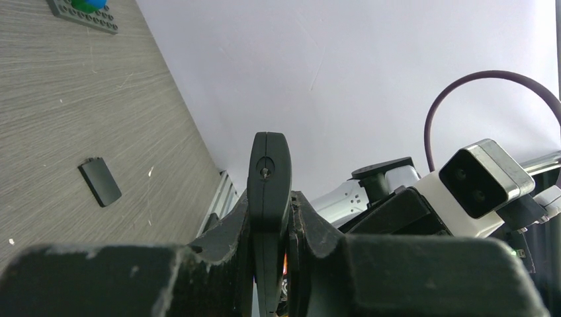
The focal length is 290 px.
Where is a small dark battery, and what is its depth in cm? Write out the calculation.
Position in the image: (94, 170)
Opposite edges: (88, 158), (112, 202)
Size in the image = √((112 − 88)² + (202 − 158)²) = 50 px
Physical size ≈ 6.1 cm
Distance = focal length × physical size ÷ size in the image = 290 × 6.1 ÷ 50 = 35.4 cm
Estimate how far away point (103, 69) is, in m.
0.434
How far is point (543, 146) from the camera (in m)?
0.807
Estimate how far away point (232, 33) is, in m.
0.688
